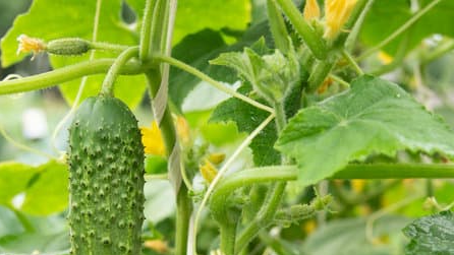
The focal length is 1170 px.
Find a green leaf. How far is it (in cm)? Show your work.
Pixel: (365, 130)
Endpoints: (278, 140), (445, 124)
Size in pixels = √((445 - 278)² + (140 - 124)²) = 168 px
Real size ≈ 8.2 cm
Depth = focal length · real size / size in pixels = 1170 · 8.2 / 168 = 57.1 cm
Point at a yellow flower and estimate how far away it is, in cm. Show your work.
Pixel: (153, 140)
Endpoints: (149, 127), (157, 154)
Size in pixels = √((157 - 149)² + (154 - 127)²) = 28 px
Real size ≈ 1.9 cm
Depth = focal length · real size / size in pixels = 1170 · 1.9 / 28 = 79.4 cm
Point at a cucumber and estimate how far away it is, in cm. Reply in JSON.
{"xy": [105, 195], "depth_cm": 64.6}
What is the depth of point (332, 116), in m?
0.587
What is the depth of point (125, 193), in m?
0.649
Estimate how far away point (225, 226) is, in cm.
65.5
